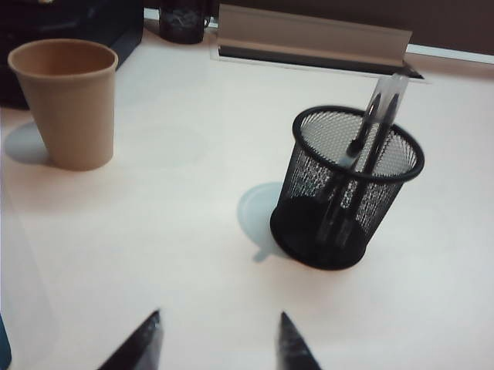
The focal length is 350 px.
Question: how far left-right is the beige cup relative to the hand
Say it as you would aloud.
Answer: Left: one hundred thirty-two millimetres.

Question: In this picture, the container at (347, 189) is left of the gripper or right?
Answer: Right.

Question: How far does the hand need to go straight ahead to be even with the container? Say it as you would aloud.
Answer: One hundred twenty-seven millimetres.

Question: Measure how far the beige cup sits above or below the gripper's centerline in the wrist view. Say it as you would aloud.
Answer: Up: eight millimetres.

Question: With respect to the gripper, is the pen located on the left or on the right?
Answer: Right.

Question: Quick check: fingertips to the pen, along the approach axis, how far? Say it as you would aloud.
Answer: One hundred eighty-one millimetres.

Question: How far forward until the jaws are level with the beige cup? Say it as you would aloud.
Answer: One hundred ninety-three millimetres.

